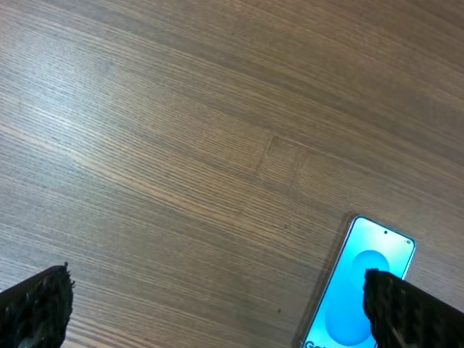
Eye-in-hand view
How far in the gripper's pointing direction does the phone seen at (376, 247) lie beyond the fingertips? The phone seen at (376, 247) is 0.17 metres ahead.
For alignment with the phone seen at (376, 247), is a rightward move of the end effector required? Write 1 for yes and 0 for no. 1
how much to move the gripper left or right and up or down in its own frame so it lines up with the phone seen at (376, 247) Move 0.15 metres to the right and 0.13 metres down.
